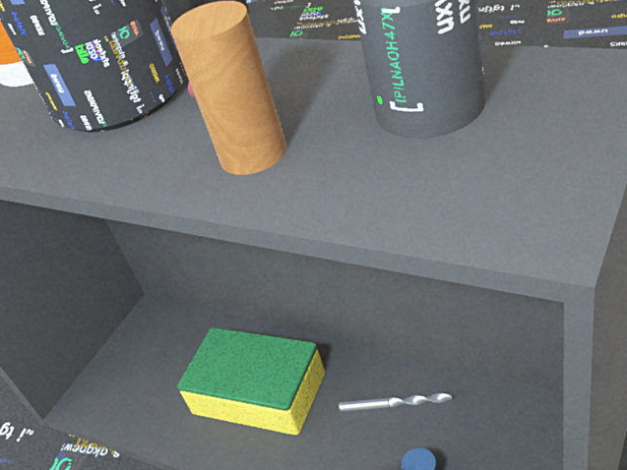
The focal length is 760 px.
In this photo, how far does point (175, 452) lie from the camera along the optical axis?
58.7 cm

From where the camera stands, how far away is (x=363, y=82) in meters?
0.393

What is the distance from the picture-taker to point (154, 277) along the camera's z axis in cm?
70.6

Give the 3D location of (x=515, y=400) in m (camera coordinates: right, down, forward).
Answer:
(0.149, 0.122, 0.555)

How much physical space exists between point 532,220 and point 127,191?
19.0 cm

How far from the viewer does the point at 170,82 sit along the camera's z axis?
1.359ft

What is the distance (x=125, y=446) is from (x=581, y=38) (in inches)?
27.67

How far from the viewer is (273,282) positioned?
623 mm

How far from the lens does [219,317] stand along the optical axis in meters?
0.689

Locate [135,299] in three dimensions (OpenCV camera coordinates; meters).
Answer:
(-0.171, 0.062, 0.725)

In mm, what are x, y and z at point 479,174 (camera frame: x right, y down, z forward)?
(69, -25, 317)

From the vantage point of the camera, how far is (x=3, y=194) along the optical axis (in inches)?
15.77

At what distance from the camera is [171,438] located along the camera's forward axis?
1.963 ft

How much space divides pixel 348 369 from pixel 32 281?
0.265 m

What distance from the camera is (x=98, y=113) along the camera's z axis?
40.0 centimetres

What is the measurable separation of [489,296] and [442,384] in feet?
0.325
